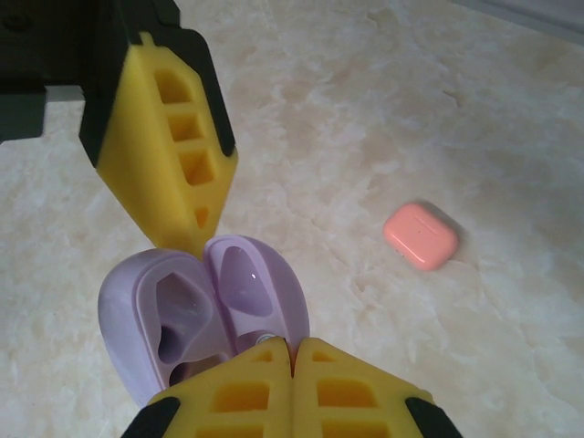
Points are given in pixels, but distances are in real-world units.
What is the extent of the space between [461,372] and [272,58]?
0.413m

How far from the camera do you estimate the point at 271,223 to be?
37.1 centimetres

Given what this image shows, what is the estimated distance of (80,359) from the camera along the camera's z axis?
36.8 centimetres

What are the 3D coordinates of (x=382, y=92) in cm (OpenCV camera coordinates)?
(10.1, -14.5, 39.8)

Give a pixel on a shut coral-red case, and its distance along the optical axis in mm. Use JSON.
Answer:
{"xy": [420, 235], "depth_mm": 305}

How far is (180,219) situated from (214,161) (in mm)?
20

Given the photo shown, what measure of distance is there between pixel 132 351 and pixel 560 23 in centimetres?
49.2

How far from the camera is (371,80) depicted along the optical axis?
16.10 inches

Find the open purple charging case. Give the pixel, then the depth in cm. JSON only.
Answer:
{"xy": [196, 315], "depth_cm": 8.9}

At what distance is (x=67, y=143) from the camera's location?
20.27 inches

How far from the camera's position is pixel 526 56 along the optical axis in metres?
0.367

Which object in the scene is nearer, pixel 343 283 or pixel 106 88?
pixel 106 88

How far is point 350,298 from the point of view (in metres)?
0.319

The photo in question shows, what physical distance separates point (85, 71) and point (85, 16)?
0.015m

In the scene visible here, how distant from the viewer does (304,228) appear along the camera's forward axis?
35.9cm

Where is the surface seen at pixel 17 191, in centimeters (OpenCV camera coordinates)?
(-38.9, -4.5, 50.4)

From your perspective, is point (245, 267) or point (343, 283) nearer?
point (245, 267)

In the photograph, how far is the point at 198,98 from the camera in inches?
4.12

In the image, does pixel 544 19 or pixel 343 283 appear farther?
pixel 544 19
